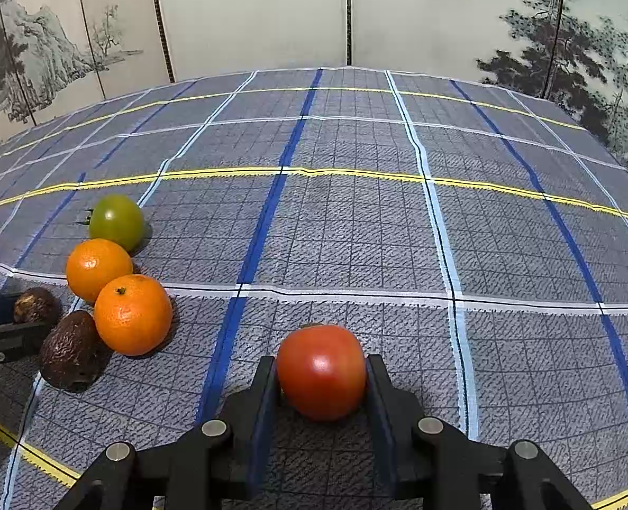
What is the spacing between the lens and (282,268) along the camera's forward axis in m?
0.166

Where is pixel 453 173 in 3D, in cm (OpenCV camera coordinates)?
(10.6, -6.4, 22.7)

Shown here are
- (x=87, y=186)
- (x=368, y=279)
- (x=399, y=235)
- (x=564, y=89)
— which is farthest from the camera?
(x=564, y=89)

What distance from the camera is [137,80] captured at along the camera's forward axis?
845 mm

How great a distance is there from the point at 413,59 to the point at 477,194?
0.649 m

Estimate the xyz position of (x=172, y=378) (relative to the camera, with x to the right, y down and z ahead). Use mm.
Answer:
(-62, 52, 125)

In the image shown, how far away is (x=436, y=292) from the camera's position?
0.150 meters

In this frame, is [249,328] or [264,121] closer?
[249,328]

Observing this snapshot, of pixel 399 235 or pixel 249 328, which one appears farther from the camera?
pixel 399 235

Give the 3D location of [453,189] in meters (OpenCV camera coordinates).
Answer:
(0.098, -0.047, 0.212)

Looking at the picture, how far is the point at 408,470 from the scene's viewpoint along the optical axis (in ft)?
0.199

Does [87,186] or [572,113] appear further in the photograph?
[572,113]

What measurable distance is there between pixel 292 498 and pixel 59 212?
0.962 feet

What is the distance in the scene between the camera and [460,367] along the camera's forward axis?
123 millimetres

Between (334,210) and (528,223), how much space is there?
0.134 meters

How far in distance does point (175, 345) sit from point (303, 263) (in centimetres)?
7.6

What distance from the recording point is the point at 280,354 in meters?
0.107

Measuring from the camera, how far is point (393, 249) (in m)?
0.174

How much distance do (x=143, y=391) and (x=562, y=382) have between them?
0.192 meters

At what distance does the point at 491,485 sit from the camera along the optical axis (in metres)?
0.056

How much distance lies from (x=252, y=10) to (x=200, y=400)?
0.870 meters

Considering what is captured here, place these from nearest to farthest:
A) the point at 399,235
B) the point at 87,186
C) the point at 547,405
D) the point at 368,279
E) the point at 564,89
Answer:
the point at 547,405
the point at 368,279
the point at 399,235
the point at 87,186
the point at 564,89

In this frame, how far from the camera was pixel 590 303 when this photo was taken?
138 mm
